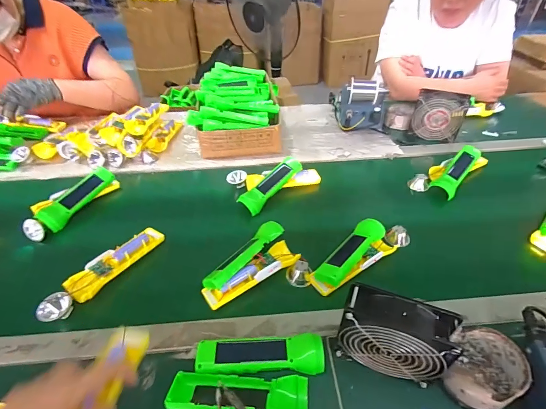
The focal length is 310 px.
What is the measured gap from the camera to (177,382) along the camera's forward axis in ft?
1.224

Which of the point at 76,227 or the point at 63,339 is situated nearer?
the point at 63,339

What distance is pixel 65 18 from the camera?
3.022 ft

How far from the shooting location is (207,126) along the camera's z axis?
730 mm

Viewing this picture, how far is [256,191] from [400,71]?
28.10 inches

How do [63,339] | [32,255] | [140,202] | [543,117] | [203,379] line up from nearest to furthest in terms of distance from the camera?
[203,379] < [63,339] < [32,255] < [140,202] < [543,117]

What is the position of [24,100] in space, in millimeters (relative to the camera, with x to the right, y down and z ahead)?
(-681, -285, 838)

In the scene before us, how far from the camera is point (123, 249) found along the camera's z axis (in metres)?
0.522

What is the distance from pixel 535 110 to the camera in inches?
36.76

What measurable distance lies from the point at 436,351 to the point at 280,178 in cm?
44.0

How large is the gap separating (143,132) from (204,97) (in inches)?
7.50

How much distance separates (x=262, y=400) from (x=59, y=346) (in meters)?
0.289

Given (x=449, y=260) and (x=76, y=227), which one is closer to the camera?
(x=76, y=227)

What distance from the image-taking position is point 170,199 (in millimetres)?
757

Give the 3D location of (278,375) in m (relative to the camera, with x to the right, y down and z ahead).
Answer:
(0.007, 0.216, 0.386)

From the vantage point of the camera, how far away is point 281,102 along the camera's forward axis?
4.124ft

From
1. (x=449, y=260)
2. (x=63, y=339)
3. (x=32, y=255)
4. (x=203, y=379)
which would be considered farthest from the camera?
(x=449, y=260)

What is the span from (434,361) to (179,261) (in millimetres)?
577

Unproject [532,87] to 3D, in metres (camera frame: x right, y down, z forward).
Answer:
(0.967, -0.437, 1.139)

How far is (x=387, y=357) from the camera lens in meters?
0.357

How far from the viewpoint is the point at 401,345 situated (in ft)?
1.096

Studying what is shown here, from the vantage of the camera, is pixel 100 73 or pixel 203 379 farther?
pixel 100 73

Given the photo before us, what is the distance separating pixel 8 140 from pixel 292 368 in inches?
35.39
